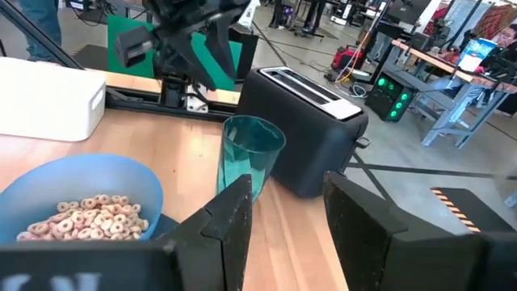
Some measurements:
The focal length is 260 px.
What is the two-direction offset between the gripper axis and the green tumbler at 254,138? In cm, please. left: 1.7cm, down: 8.0cm
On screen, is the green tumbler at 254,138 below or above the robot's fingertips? above
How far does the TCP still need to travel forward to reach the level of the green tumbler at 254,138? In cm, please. 28.6cm
